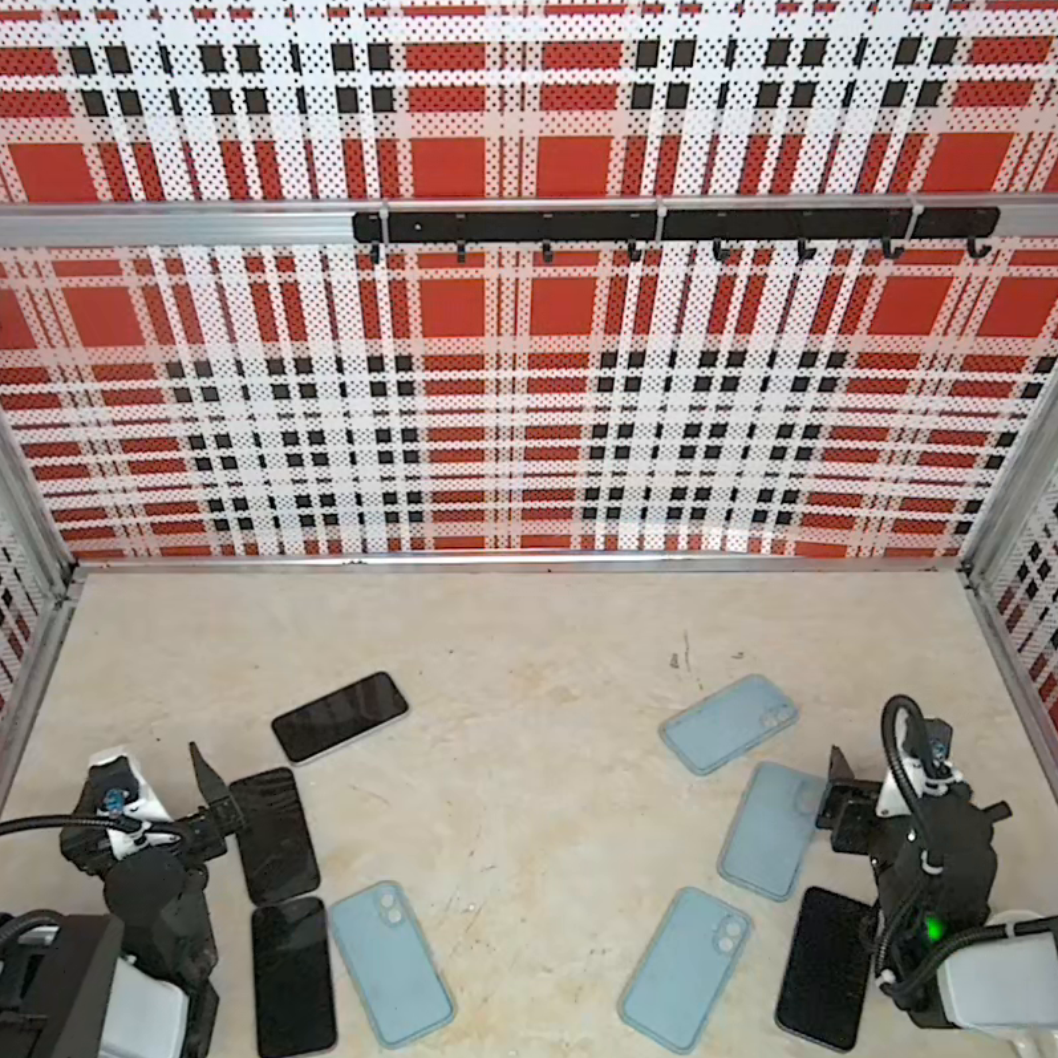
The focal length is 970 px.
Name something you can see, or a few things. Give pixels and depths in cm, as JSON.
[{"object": "black hook rail", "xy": [440, 225], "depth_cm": 89.5}]
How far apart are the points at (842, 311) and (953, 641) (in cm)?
41.9
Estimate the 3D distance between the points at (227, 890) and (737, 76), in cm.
86.6
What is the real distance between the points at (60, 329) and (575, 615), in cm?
65.5
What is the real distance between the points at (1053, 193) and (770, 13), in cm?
33.5
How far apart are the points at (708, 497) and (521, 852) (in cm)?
53.2
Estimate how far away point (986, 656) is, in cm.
113.8
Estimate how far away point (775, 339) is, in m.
1.05
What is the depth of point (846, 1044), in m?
0.85
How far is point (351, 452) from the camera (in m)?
1.16
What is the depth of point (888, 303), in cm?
101.0
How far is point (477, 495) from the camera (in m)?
1.23
